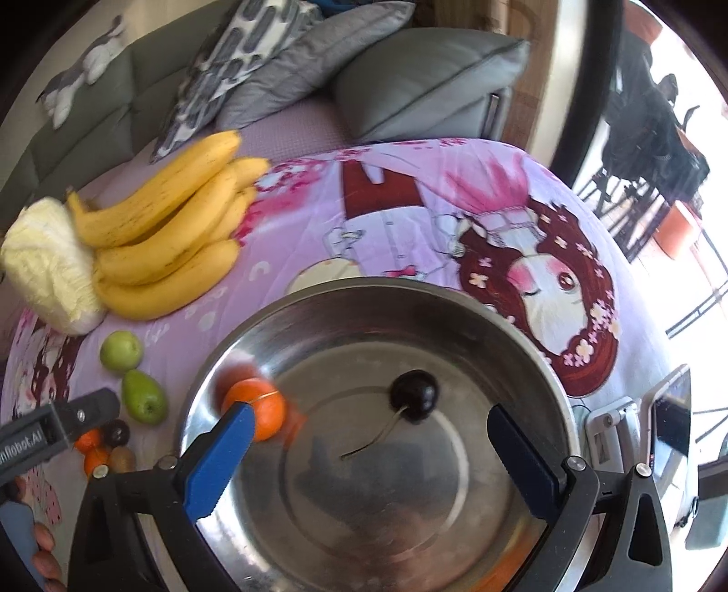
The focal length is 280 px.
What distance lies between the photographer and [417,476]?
14.5 centimetres

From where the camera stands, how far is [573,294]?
0.611 feet

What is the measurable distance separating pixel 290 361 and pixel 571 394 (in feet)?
0.64

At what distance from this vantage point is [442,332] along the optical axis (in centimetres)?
17.1

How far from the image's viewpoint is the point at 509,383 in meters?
0.15

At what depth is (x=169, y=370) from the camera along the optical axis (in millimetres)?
182

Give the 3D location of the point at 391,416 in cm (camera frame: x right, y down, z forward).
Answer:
(1.4, 5.8, 16.3)

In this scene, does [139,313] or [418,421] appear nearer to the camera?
[418,421]

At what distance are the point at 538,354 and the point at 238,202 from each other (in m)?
0.28

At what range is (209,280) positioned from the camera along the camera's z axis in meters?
0.21

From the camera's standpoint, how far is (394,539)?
12.7cm

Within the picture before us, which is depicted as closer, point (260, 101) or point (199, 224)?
point (199, 224)

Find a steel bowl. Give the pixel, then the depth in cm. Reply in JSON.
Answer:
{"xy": [523, 364], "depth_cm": 14.3}

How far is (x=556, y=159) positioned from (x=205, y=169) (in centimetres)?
84.3

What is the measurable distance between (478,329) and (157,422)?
23.2cm

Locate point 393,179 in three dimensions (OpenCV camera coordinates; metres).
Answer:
(0.026, -0.152, 0.273)

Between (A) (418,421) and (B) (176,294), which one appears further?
(B) (176,294)

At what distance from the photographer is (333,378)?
17.6cm
